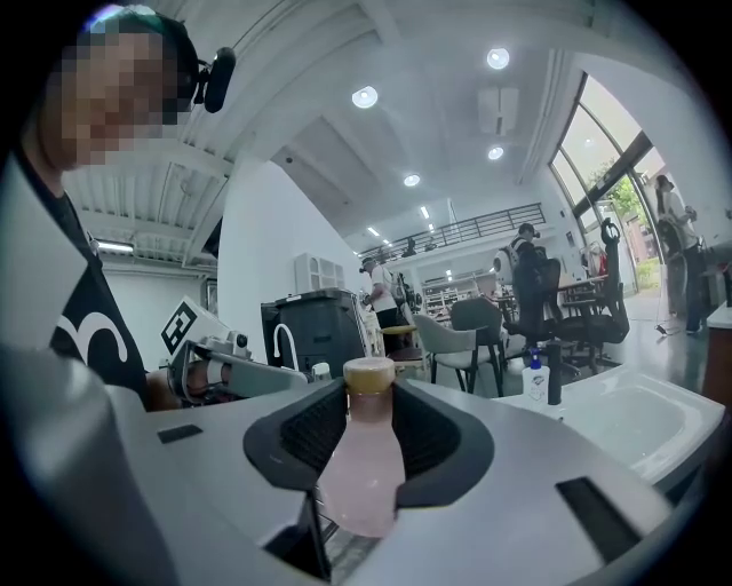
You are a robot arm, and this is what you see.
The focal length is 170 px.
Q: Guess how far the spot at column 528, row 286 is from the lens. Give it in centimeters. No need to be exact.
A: 120 centimeters
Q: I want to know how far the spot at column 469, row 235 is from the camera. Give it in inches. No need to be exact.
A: 207 inches
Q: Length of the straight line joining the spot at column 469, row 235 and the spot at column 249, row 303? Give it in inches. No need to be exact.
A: 250 inches
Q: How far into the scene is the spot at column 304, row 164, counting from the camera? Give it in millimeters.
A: 4582 millimeters
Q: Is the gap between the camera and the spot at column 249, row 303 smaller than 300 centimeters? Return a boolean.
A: True
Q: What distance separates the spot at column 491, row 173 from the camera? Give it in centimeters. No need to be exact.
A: 464 centimeters
